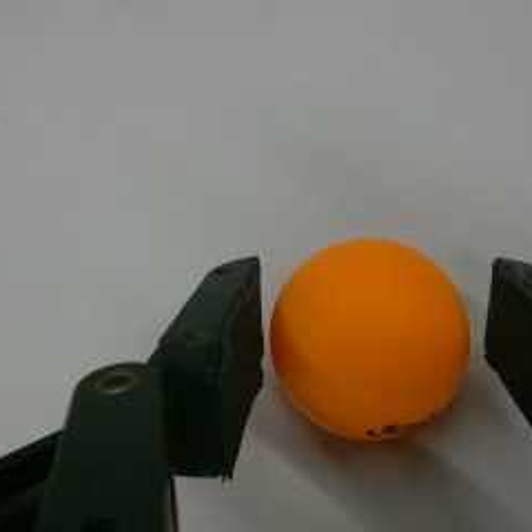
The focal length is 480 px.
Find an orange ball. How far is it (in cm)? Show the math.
Location: (371, 338)
Endpoints: (271, 339), (468, 339)
Apparent size = 468 - 271 = 197 px
True size ~ 3.4 cm
Depth = focal length * true size / apparent size = 480 * 3.4 / 197 = 8.3 cm
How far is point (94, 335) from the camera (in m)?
0.120
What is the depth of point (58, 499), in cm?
4.5
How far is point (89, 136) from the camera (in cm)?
14.7
